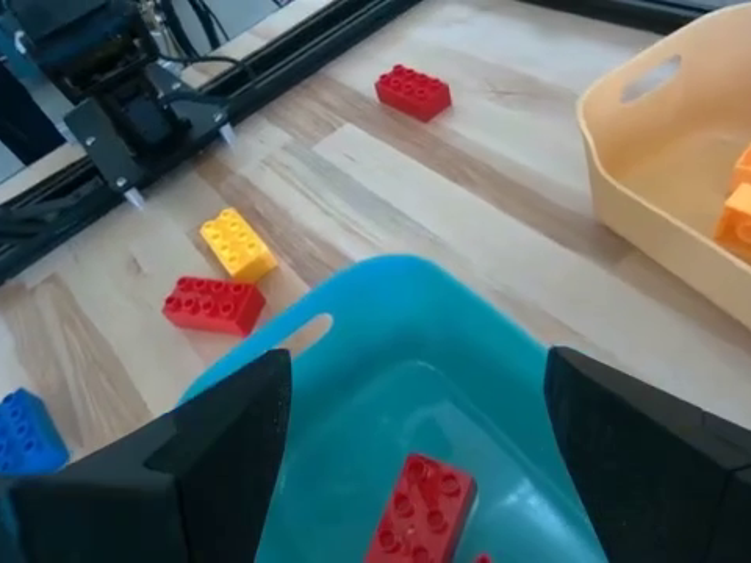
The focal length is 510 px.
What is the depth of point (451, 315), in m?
0.238
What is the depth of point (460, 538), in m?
0.231
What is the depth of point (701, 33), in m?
0.289
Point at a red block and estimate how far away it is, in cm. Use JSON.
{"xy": [423, 504], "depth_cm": 22.5}
